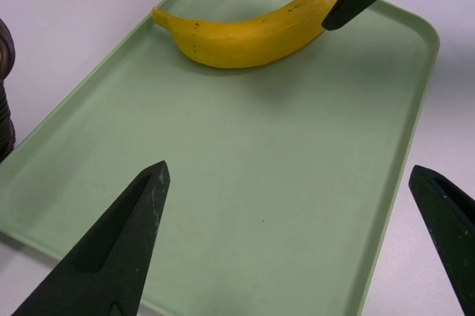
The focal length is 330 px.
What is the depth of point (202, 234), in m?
0.24
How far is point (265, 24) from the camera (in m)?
0.28
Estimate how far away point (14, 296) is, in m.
0.21
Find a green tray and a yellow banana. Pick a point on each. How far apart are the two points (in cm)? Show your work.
Green tray: pixel (280, 137), depth ≈ 28.1 cm
Yellow banana: pixel (242, 44), depth ≈ 28.0 cm
Offset across the image ≈ 8.7 cm
Depth offset = 28.1 - 28.0 = 0.1 cm
Straight-line distance = √(offset across the image² + depth offset²) = √(8.7² + 0.1²) = 8.7 cm
